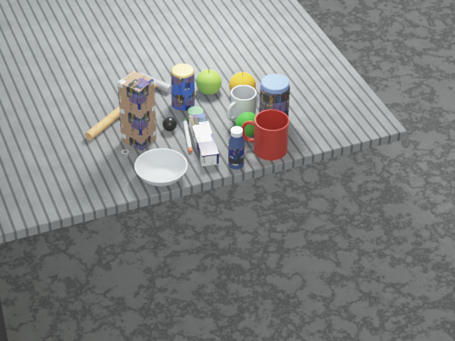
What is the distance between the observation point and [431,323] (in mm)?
3579

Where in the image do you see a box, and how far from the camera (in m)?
(137, 110), 2.862 m

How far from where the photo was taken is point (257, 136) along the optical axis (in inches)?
113.88

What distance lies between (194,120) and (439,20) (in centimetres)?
229.8

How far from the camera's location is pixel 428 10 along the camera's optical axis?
5.027 meters

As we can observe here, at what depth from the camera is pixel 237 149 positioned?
2.848 m

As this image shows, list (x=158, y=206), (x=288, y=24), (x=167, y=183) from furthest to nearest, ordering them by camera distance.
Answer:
(x=158, y=206), (x=288, y=24), (x=167, y=183)

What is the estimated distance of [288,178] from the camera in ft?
13.513

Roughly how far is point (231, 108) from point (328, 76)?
1.259ft

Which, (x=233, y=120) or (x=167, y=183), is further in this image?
(x=233, y=120)

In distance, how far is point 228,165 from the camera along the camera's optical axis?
290.1cm

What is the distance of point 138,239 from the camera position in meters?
3.862

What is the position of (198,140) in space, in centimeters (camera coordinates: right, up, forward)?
(-7.7, 8.1, 292.5)

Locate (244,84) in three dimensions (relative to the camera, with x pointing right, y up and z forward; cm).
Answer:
(4.7, 24.3, 308.1)

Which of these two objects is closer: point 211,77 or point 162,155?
point 162,155

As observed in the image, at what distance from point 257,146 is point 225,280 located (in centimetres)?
91.6

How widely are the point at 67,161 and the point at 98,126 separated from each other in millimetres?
143

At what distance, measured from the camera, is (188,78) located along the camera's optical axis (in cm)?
300.8

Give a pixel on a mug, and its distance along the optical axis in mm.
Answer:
(269, 134), 2865 mm
